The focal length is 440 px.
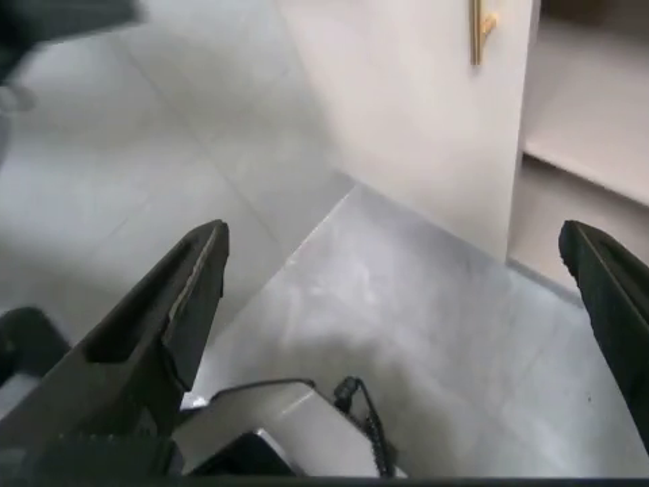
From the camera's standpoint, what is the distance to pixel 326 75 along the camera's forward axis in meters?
0.652

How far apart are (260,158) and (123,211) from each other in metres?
0.237

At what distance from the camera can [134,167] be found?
26.21 inches

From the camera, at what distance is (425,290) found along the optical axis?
3.034 ft

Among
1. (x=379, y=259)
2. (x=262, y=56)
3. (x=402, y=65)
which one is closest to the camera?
(x=402, y=65)

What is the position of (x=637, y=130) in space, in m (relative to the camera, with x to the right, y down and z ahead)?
(0.391, -0.141, 0.514)

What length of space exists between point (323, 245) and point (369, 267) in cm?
12.6

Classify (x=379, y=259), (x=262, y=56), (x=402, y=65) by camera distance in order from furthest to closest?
(x=379, y=259), (x=262, y=56), (x=402, y=65)

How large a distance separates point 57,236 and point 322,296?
0.526 metres

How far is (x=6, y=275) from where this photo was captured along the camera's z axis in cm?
64.6

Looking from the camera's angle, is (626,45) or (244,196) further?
(244,196)

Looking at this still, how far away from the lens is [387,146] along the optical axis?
2.253 feet

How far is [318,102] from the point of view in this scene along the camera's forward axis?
29.33 inches

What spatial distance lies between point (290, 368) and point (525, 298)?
0.511 meters

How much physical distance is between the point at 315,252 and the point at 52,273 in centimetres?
52.8

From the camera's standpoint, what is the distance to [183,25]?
59.3cm

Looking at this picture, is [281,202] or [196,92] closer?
[196,92]

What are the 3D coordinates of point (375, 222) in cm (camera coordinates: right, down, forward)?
(11.9, -4.8, 101.2)

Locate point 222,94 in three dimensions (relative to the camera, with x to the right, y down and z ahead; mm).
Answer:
(-152, -226, 683)

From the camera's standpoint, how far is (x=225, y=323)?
1.043 m

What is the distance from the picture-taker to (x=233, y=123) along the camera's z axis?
0.722m

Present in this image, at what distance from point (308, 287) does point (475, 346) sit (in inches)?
15.44
